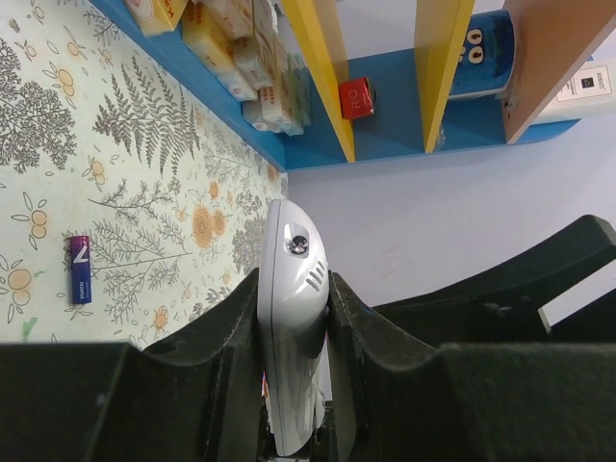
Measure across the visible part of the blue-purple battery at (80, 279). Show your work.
Physical size ≈ 4.2 cm
Endpoints: (79, 236), (82, 303)
Size in the image = √((82 - 79)² + (303 - 236)²) = 67 px
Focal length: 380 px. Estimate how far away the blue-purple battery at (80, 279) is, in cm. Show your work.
Depth = focal length · physical size / size in the image = 380 · 4.2 / 67 = 23.8 cm
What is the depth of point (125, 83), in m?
0.300
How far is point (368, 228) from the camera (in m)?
0.784
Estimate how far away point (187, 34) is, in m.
0.366
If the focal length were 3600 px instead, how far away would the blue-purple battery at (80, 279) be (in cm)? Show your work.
Depth = focal length · physical size / size in the image = 3600 · 4.2 / 67 = 225.7 cm
